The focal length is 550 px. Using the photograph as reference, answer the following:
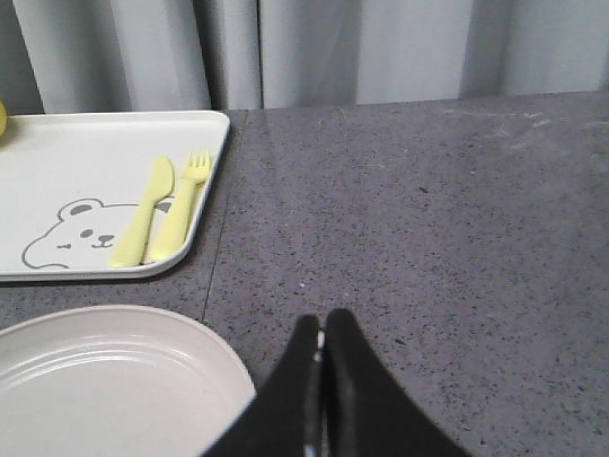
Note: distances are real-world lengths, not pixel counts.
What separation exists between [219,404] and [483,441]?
0.137 m

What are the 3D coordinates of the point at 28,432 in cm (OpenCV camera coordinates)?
(-14.6, 10.8, 30.6)

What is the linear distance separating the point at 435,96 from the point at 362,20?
123 millimetres

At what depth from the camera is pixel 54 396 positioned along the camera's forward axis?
1.061ft

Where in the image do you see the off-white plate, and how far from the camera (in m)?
[88,389], 0.326 m

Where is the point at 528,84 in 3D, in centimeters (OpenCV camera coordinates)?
(26.9, -17.3, 65.5)

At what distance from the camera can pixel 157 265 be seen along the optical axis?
0.391 metres

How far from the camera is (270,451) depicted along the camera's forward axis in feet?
0.225

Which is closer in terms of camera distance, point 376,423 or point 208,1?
point 376,423

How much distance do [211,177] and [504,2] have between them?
15.07 inches

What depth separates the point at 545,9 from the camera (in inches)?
23.73

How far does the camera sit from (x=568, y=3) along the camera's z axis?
594mm

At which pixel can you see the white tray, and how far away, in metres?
(77, 182), 0.513 metres

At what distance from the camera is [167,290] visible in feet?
1.286

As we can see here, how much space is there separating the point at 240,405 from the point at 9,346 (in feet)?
0.474

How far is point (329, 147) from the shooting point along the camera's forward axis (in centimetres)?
55.4

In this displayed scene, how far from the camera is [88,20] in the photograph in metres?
0.619

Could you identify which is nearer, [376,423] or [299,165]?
[376,423]
